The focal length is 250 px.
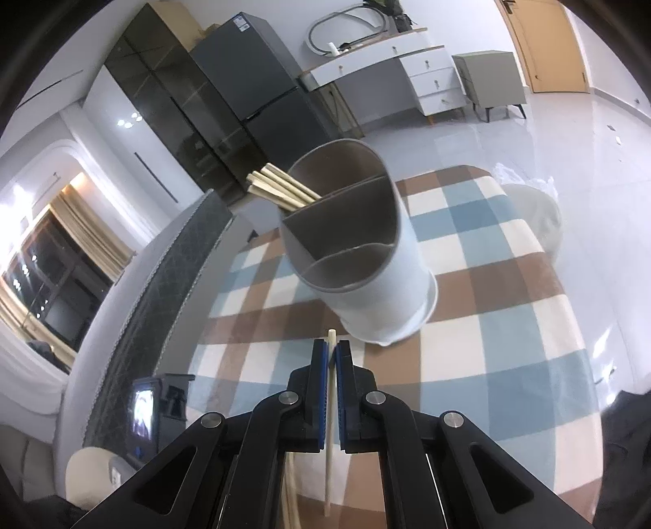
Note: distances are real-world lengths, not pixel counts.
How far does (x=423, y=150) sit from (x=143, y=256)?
172.8cm

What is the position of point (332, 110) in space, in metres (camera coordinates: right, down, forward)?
(0.002, -1.417, 1.712)

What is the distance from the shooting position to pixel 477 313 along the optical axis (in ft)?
0.72

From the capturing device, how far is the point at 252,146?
1684mm

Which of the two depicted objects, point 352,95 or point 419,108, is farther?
point 352,95

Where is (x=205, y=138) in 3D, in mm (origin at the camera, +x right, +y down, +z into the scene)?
(-1032, -1181, 1617)

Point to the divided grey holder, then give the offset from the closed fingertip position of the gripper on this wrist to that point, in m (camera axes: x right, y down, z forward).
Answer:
(366, 261), offset (0.025, -0.053, 0.062)

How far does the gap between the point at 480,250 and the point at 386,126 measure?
195.8 centimetres

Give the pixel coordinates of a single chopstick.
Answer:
(330, 431)

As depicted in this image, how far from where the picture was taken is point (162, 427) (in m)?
0.13

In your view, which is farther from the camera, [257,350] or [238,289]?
[238,289]

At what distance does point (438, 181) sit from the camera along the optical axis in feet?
1.27

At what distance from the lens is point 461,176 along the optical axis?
36.5 centimetres

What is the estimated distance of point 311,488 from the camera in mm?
183

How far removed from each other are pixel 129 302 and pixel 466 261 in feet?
3.36

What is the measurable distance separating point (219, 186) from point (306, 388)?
7.695 ft

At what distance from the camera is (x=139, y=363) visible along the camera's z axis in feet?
1.98

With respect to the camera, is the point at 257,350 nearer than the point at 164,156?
Yes

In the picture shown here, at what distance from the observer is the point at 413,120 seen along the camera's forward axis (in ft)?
5.26
